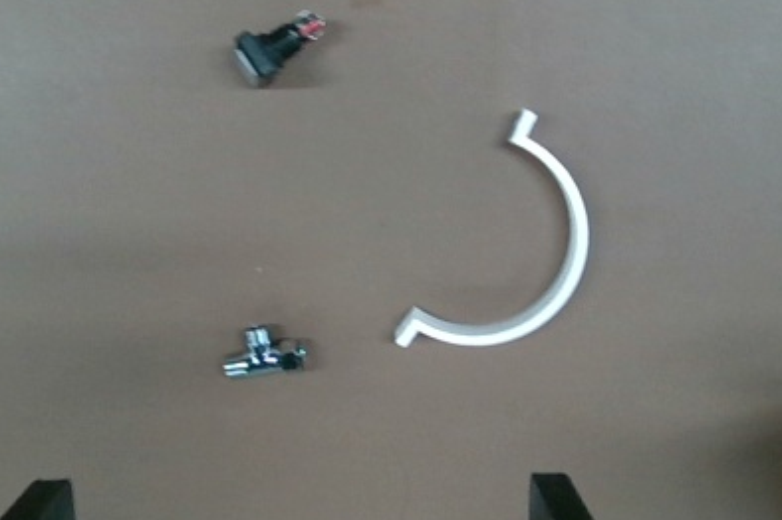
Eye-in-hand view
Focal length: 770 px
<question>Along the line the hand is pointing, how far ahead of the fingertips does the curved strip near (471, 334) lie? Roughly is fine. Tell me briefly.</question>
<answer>16 in or so.</answer>
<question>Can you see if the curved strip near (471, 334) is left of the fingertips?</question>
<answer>No</answer>
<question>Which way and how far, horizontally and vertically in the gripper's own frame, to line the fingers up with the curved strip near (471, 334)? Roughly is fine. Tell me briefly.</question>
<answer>You'd move 4 in to the right and 3 in down.</answer>
